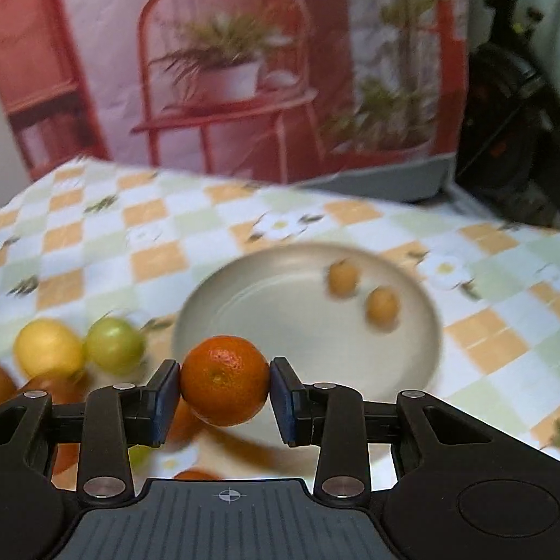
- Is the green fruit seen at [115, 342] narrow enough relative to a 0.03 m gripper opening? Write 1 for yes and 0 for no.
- 0
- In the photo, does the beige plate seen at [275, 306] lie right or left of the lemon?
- right
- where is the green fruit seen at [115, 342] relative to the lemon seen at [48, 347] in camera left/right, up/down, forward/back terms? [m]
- right: 0.050 m; up: 0.004 m; forward: 0.010 m
